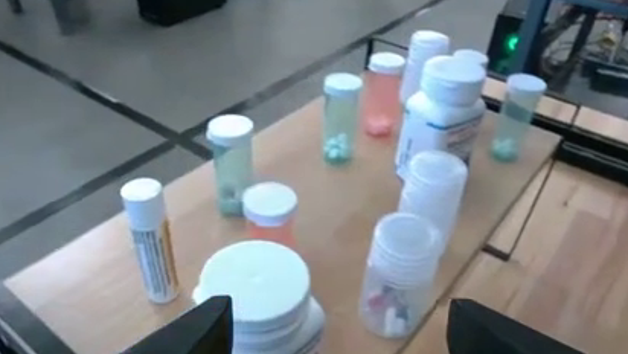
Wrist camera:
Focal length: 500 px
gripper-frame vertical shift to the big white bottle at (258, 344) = down: 3.7 centimeters
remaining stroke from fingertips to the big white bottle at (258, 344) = 5.0 centimeters
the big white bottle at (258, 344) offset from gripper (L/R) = left: 2.6 centimeters
